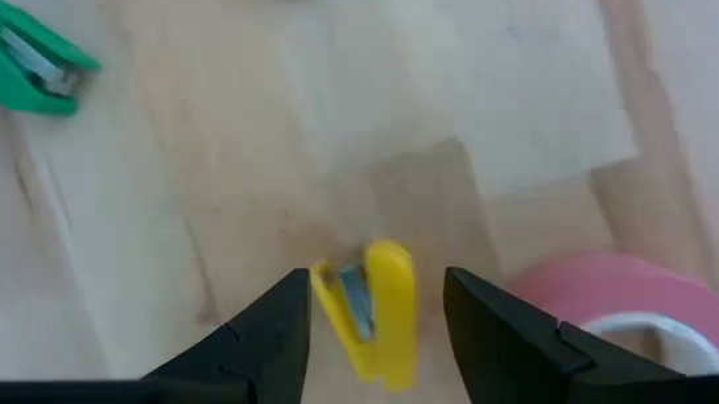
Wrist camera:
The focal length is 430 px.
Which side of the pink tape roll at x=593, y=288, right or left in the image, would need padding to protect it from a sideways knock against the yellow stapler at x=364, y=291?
Left.
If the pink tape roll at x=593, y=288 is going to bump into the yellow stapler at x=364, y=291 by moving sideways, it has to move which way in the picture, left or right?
Left.
